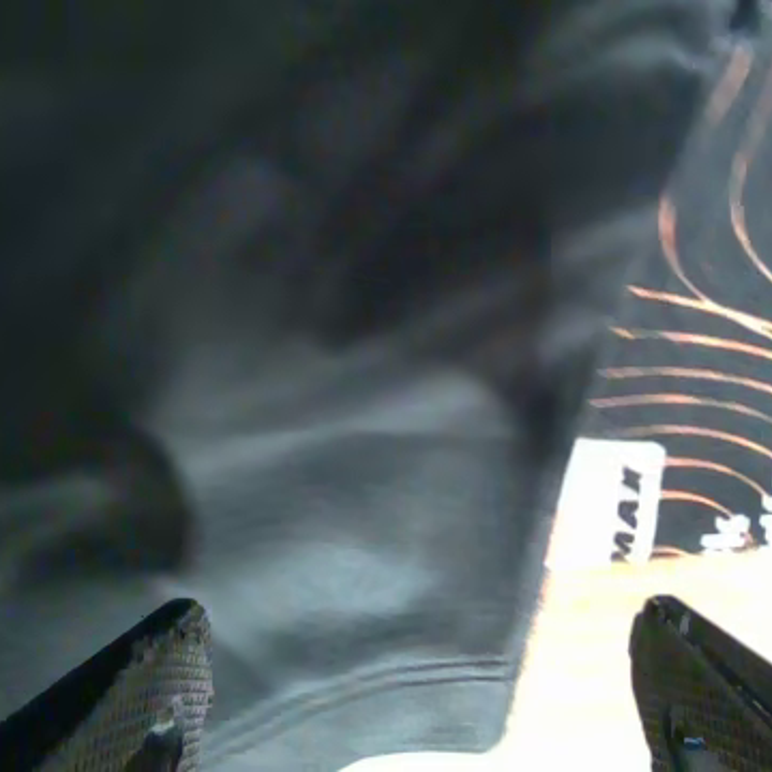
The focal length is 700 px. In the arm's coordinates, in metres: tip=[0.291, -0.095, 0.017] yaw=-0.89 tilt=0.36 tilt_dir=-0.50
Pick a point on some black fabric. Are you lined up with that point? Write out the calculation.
Black fabric: pixel (271, 432)
Spot straight below the gripper: (361, 527)
Error right in the picture ≈ -0.015 m
Error up in the picture ≈ 0.020 m
Picture right, in the arm's axes = (cos(yaw), sin(yaw)) = (cos(-0.89), sin(-0.89)) = (0.629, -0.777)
Picture up, in the arm's axes = (-sin(yaw), cos(yaw)) = (0.777, 0.629)
Move = error right · picture right + error up · picture up = -0.015 · (0.629, -0.777) + 0.020 · (0.777, 0.629) = (0.006, 0.024) m
New position = tip + move = (0.291, -0.095) + (0.006, 0.024) = (0.297, -0.071) m
Distance to move = √(0.006² + 0.024²) = 0.025 m
Lined up (within 0.02 m)? 0.025 ≥ 0.02, so no
